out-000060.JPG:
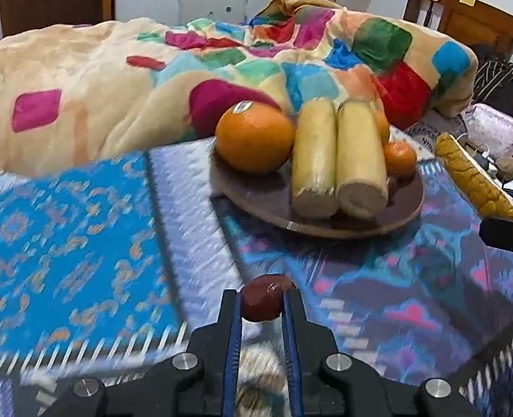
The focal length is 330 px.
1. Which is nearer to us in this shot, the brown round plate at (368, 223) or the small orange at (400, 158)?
the brown round plate
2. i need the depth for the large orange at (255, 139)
25.0 centimeters
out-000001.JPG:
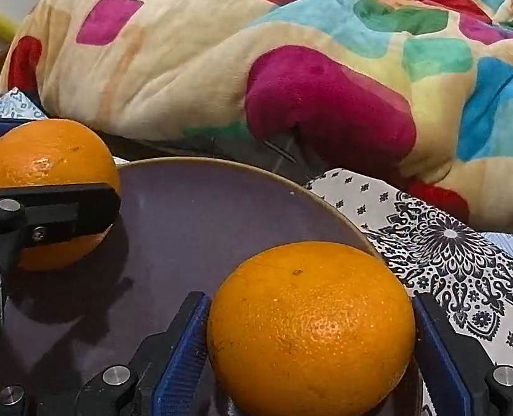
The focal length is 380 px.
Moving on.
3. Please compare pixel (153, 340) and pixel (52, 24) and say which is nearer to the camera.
pixel (153, 340)
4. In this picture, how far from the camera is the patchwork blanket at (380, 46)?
36.5 centimeters
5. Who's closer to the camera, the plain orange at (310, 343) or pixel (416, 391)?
the plain orange at (310, 343)
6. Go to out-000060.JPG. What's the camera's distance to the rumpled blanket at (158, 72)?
54.7 centimeters
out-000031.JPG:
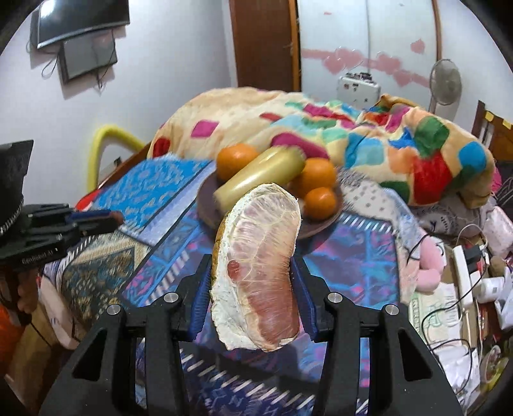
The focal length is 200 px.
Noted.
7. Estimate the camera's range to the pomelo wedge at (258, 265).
10.5 centimeters
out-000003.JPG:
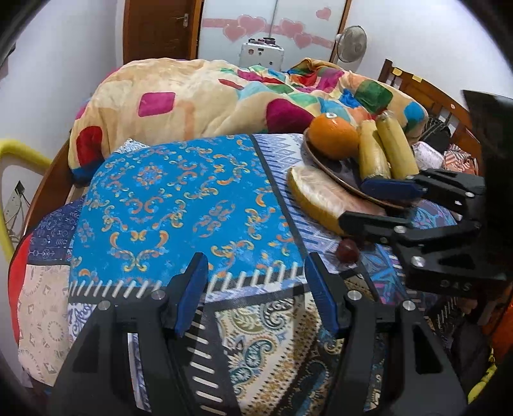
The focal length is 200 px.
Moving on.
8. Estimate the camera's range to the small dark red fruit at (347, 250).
14.6 centimeters
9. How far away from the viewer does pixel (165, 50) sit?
161.3 centimeters
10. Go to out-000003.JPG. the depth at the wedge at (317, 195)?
17.5 centimeters
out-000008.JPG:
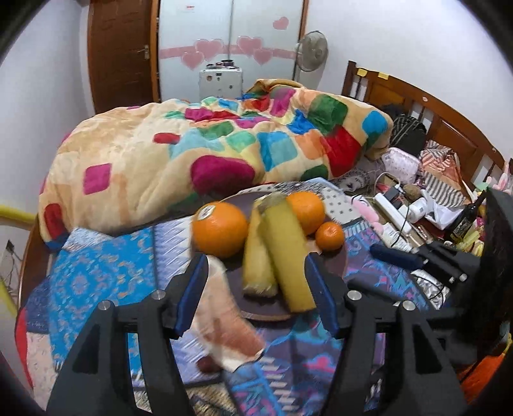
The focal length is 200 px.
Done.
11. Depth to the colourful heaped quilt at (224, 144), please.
52.6 centimeters
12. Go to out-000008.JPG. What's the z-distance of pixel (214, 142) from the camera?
52.4 centimeters
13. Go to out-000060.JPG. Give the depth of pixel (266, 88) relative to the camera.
55.4 centimeters
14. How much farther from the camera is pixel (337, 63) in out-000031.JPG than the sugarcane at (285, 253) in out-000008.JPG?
120.5 centimeters
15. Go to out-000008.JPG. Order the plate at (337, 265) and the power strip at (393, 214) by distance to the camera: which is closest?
the plate
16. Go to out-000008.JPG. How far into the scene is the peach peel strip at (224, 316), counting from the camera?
15.6 centimeters
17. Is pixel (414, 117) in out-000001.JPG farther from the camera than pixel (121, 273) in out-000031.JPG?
yes
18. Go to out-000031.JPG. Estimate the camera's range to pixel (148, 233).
24.3 centimeters
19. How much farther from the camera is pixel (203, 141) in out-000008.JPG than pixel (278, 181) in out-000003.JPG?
27.5 centimeters
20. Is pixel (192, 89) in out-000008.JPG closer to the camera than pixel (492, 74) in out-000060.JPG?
no
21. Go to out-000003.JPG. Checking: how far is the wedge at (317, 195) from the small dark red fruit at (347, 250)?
5.7 centimeters
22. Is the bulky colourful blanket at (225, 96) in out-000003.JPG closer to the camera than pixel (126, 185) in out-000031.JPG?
no
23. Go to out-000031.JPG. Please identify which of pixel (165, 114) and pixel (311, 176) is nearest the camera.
pixel (311, 176)
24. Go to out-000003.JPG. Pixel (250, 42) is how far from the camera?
123.8 centimeters
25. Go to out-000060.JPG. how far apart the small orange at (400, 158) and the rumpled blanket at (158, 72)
46.5 centimeters
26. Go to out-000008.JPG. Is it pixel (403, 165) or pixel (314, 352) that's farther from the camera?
pixel (403, 165)
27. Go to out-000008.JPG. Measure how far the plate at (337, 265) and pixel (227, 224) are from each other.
13.8 centimeters
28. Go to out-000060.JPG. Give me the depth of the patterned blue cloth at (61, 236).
22.0 centimeters
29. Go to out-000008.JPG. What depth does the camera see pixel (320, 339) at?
16.4 centimeters
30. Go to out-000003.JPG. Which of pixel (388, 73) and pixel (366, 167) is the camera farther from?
pixel (388, 73)
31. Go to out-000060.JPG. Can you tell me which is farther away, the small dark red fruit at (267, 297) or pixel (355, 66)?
pixel (355, 66)
